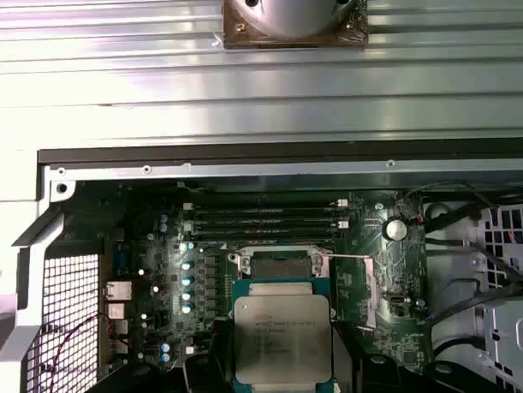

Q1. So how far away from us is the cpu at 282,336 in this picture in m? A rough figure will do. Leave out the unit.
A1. 0.15

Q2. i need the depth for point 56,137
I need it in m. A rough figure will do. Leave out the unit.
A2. 0.37

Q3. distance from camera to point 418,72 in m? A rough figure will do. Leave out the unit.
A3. 0.36

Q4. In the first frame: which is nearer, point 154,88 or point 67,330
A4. point 67,330

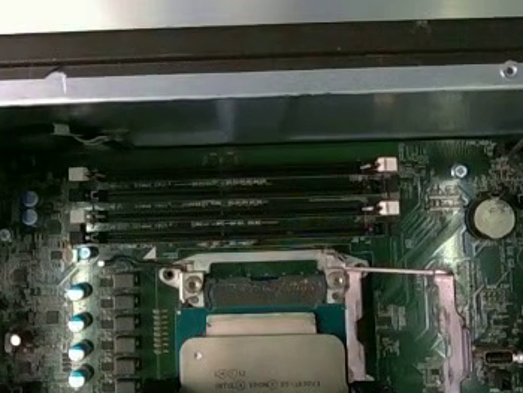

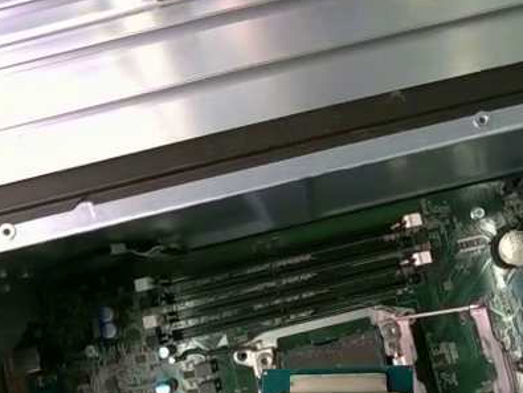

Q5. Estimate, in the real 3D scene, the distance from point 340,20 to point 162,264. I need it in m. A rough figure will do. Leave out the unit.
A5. 0.18

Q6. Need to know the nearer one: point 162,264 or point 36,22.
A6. point 162,264

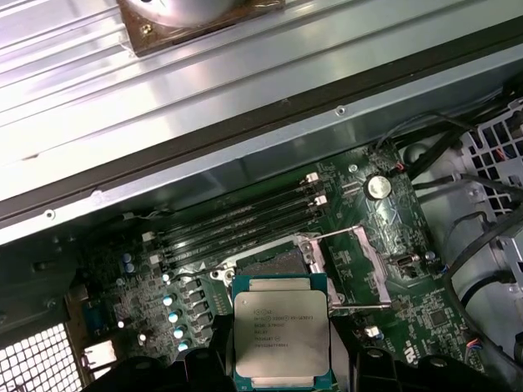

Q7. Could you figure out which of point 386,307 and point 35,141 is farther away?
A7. point 35,141

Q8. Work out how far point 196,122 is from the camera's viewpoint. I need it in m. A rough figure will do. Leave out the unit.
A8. 0.32

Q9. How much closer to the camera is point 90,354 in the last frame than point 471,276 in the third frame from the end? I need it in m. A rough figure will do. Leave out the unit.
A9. 0.04

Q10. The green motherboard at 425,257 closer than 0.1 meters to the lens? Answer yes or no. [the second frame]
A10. No

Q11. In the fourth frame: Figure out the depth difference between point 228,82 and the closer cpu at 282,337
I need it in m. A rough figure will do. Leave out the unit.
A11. 0.18

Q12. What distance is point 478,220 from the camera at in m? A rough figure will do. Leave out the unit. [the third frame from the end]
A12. 0.29

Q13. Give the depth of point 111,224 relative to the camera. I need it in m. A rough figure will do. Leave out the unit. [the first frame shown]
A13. 0.28

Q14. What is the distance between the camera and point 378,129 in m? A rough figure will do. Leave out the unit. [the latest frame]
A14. 0.25

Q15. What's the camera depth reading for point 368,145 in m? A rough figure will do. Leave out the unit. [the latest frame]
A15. 0.29

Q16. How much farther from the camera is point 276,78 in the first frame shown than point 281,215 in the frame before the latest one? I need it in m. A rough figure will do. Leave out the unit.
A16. 0.11

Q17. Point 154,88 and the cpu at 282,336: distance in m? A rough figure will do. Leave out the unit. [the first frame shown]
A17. 0.32

